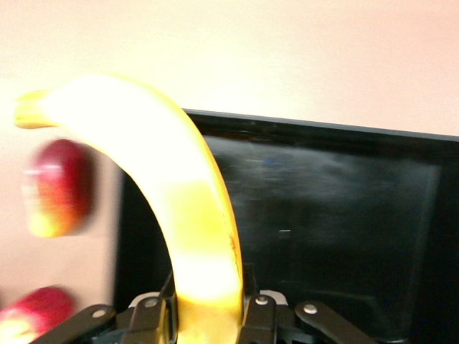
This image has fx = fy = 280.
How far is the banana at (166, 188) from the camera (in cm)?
11.3
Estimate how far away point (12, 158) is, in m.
0.36
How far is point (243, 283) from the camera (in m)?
0.14
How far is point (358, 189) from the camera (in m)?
0.31
